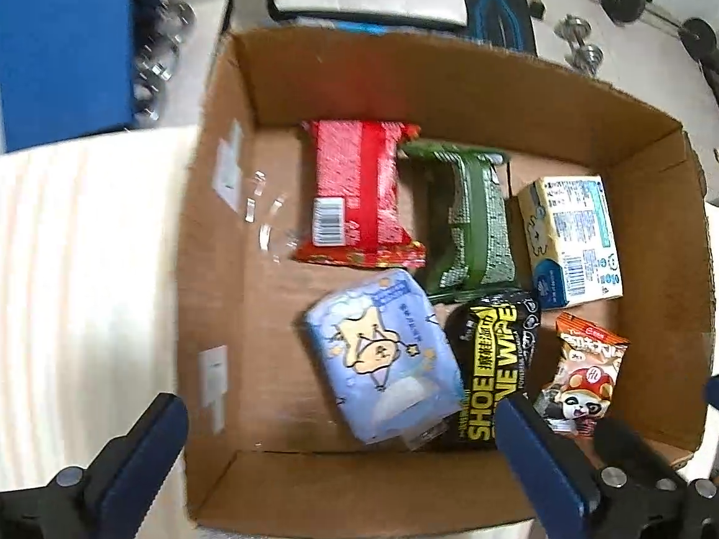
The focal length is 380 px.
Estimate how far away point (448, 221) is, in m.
0.215
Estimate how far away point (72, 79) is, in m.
0.425
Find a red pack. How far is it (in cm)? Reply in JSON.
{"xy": [358, 229], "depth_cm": 20.7}
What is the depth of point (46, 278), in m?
0.231
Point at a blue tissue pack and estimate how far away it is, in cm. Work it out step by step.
Pixel: (392, 374)
Edges: (355, 286), (418, 433)
Apparent span = √((418 − 355)² + (433 − 286)²) = 160 px
Real span ≈ 8.9 cm
Depth = focal length × real span ÷ apparent span = 380 × 8.9 ÷ 160 = 21.1 cm
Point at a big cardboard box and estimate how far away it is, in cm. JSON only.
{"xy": [272, 467], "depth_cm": 20.0}
